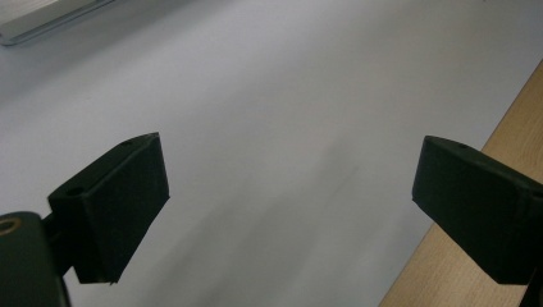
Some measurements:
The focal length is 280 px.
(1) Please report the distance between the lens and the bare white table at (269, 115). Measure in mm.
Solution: Somewhere near 161 millimetres.
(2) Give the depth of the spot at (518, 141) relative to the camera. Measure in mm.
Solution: Estimated at 169 millimetres.
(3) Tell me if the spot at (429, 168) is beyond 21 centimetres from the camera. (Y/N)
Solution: N.
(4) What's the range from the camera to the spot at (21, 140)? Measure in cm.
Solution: About 15 centimetres.
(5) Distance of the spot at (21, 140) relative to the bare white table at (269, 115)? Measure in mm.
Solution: Around 134 millimetres, point to point.
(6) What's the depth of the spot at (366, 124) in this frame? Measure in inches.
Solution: The depth is 6 inches.
